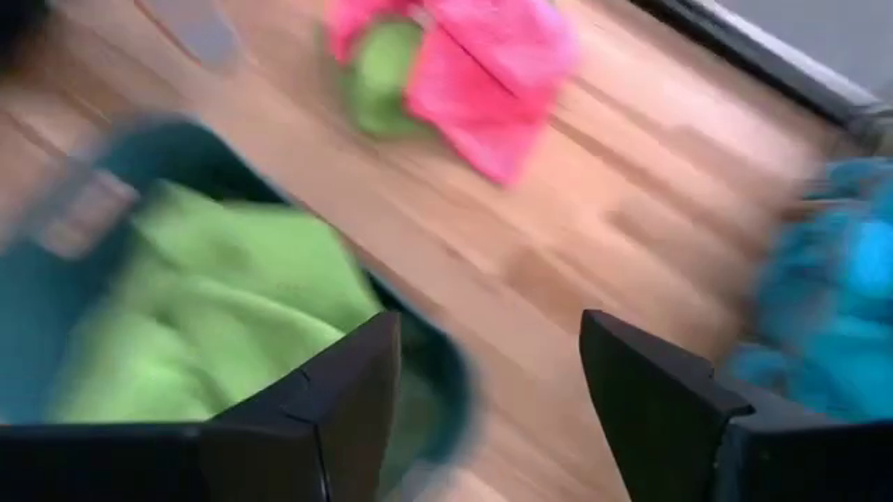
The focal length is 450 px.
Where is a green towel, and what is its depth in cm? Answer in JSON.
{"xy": [240, 292], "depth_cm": 27.0}
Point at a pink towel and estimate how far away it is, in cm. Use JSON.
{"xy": [497, 55], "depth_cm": 34.3}
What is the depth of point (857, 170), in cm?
32.6
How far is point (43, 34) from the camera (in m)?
0.400
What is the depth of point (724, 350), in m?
0.358
